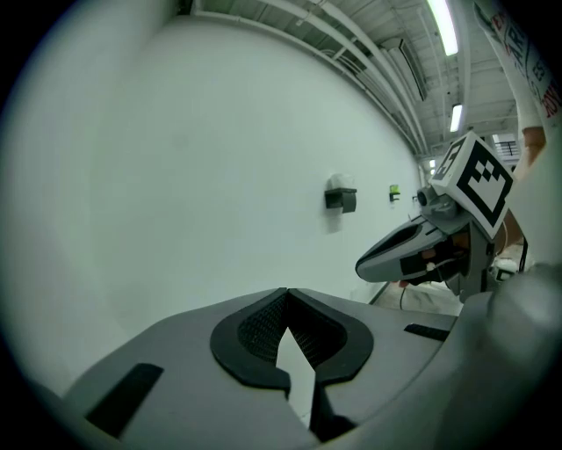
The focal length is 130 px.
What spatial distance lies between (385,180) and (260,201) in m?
1.425

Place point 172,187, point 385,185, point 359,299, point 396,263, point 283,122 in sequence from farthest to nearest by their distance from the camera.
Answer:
point 385,185
point 359,299
point 283,122
point 172,187
point 396,263

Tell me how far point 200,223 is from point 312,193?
520 mm

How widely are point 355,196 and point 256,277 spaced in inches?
26.14

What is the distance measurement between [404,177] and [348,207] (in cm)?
214.6

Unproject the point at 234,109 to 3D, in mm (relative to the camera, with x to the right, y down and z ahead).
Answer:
(-218, -489, 451)

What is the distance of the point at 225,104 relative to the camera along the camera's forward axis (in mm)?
429

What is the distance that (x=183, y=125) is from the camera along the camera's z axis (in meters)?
0.357

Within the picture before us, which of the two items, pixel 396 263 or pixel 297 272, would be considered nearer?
pixel 396 263

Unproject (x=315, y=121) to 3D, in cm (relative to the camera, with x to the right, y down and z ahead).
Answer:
(18.9, -61.9, 69.0)

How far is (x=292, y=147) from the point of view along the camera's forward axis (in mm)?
605

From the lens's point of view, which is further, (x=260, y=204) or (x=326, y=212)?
(x=326, y=212)

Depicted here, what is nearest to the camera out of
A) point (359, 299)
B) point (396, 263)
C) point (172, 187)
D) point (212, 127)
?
point (396, 263)

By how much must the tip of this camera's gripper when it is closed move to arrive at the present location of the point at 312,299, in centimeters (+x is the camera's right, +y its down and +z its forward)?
(1.3, 0.4, -1.9)

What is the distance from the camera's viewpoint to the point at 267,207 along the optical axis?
540 millimetres

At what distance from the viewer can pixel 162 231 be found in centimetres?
34.1

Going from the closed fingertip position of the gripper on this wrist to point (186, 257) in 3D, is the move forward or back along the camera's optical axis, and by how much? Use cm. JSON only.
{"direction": "forward", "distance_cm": 27.0}

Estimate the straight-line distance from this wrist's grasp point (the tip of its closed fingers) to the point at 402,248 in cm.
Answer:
11.1

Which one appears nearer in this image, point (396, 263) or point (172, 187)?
point (396, 263)

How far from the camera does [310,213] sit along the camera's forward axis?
25.95 inches

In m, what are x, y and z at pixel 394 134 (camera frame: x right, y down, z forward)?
(1.962, -1.572, 1.709)

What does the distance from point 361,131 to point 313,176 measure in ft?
2.906

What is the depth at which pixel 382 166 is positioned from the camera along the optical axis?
47.23 inches

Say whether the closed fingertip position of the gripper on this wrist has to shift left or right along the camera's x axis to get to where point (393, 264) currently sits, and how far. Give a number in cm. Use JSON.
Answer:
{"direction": "right", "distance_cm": 9.8}

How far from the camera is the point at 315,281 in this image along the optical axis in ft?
2.234

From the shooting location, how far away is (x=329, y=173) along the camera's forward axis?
0.738 m

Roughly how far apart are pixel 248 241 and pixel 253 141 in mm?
411
